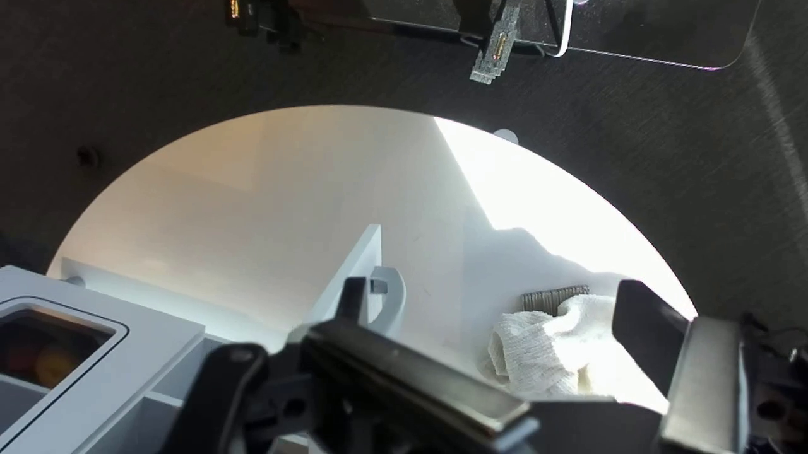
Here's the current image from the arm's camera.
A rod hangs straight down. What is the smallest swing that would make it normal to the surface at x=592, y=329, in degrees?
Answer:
33
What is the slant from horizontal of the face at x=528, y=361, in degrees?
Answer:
16
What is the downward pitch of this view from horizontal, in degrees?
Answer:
73
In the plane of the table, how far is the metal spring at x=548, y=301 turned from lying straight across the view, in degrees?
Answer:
12
